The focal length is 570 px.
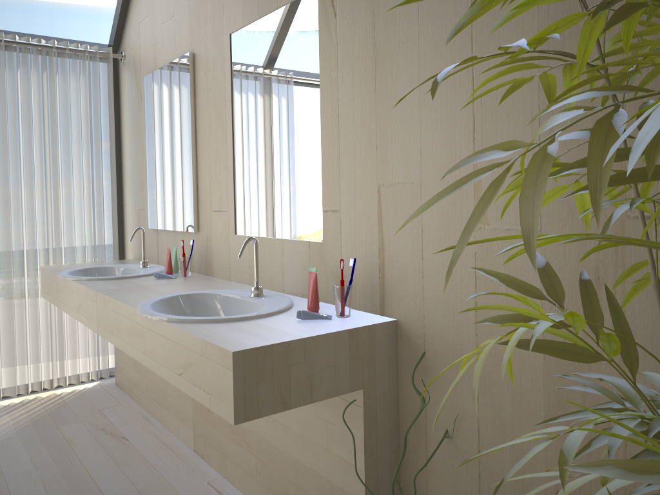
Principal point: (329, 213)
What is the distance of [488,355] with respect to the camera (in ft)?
4.60

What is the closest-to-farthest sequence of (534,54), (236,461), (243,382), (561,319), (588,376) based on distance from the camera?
(561,319) → (588,376) → (534,54) → (243,382) → (236,461)

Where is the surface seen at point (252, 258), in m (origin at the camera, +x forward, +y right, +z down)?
(2.35, -0.32, 0.19)

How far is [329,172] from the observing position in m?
1.91

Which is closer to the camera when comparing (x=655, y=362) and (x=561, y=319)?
(x=561, y=319)

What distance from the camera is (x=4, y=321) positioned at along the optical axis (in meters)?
3.27

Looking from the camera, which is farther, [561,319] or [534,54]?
[534,54]

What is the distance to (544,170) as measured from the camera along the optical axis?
1.34ft

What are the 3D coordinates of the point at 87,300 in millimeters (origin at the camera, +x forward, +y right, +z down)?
(2438, -1037, 374)

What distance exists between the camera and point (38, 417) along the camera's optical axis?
3023mm

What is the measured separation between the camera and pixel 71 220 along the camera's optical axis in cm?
344

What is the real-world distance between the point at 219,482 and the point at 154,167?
1690 millimetres

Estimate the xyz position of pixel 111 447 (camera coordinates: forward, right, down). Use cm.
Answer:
(264, -101, 108)

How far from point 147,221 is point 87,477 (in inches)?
57.3

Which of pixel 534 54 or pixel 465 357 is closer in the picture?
pixel 465 357

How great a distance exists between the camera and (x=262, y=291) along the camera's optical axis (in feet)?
6.66

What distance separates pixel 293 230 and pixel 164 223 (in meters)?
1.24

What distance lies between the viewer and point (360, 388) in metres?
1.58

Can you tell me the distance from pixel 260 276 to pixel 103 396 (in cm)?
168

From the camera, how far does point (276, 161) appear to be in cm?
218

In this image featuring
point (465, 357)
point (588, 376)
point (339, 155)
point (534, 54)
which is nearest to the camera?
point (465, 357)

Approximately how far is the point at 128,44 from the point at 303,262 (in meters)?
2.24

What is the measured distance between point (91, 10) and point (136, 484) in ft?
41.7
